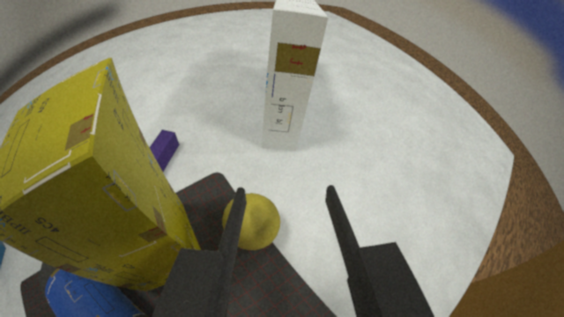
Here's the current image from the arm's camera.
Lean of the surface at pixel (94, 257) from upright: 0 deg
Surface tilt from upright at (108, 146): 0 deg
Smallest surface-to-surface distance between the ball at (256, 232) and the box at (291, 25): 2.6 inches
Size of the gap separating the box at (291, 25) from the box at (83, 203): 3.7 inches
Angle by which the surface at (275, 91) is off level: 90 deg
